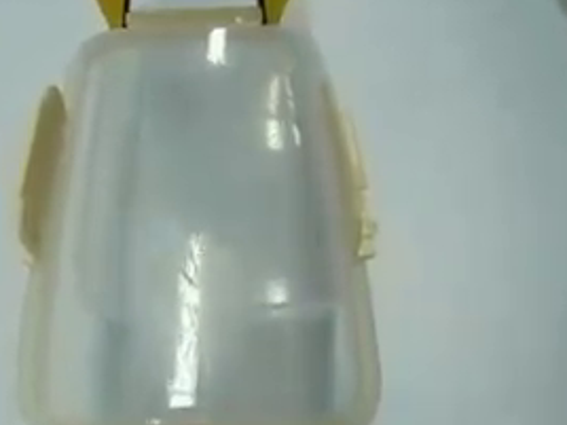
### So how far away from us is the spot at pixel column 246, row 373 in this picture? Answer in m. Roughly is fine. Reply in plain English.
0.17 m from the camera.

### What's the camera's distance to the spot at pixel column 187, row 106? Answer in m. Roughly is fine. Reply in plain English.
Maybe 0.20 m.

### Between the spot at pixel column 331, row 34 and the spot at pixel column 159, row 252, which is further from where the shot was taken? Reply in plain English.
The spot at pixel column 331, row 34.

